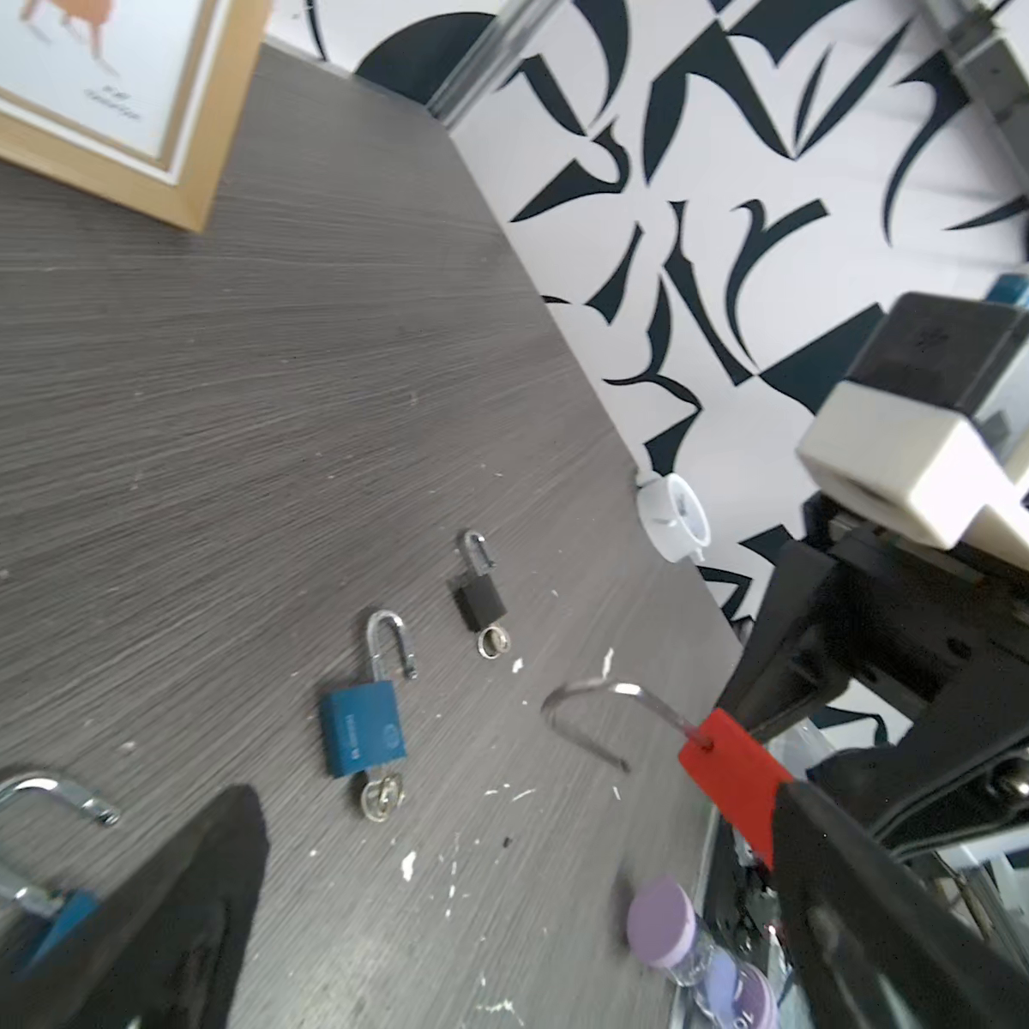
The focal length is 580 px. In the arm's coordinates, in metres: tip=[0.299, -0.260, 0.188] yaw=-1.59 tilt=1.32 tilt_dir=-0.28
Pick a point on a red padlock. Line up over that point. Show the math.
Red padlock: pixel (728, 785)
Where the gripper would land: (120, 948)
Gap right in the picture ≈ 0.097 m
Gap up in the picture ≈ 0.028 m
Picture right, in the arm's axes = (cos(yaw), sin(yaw)) = (cos(-1.59), sin(-1.59)) = (-0.019, -1.000)
Picture up, in the arm's axes = (-sin(yaw), cos(yaw)) = (1.000, -0.019)
Move = gap right × picture right + gap up × picture up = 0.097 × (-0.019, -1.000) + 0.028 × (1.000, -0.019) = (0.026, -0.098) m
Goal = tip + move = (0.299, -0.260) + (0.026, -0.098) = (0.325, -0.358) m
Distance to move = √(0.026² + (-0.098)²) = 0.101 m
Lined up before moving (within 0.02 m)? 0.101 ≥ 0.02, so no
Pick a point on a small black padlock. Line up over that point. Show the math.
Small black padlock: pixel (481, 601)
Where the gripper would land: (120, 948)
Gap right in the picture ≈ 0.138 m
Gap up in the picture ≈ 0.176 m
Picture right, in the arm's axes = (cos(yaw), sin(yaw)) = (cos(-1.59), sin(-1.59)) = (-0.019, -1.000)
Picture up, in the arm's axes = (-sin(yaw), cos(yaw)) = (1.000, -0.019)
Move = gap right × picture right + gap up × picture up = 0.138 × (-0.019, -1.000) + 0.176 × (1.000, -0.019) = (0.173, -0.141) m
Goal = tip + move = (0.299, -0.260) + (0.173, -0.141) = (0.472, -0.401) m
Distance to move = √(0.173² + (-0.141)²) = 0.223 m
Lined up before moving (within 0.02 m)? 0.223 ≥ 0.02, so no
